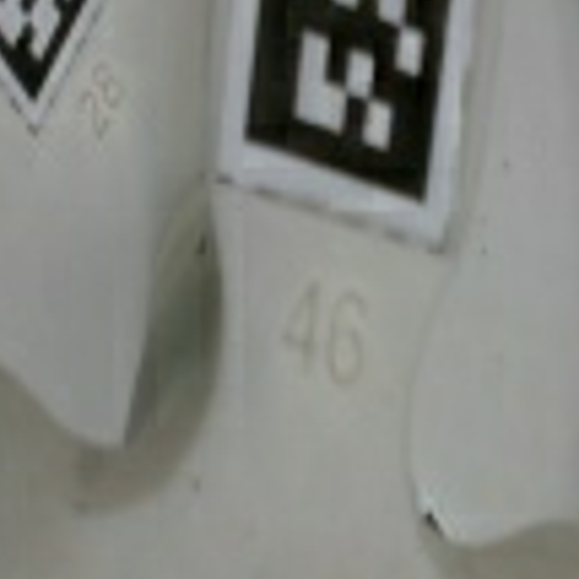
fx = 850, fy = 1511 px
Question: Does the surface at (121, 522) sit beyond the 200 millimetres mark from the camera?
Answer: no

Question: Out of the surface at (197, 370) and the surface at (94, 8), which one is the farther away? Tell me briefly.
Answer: The surface at (94, 8), I'd say.

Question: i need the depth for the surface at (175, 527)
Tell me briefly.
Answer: Around 93 millimetres.

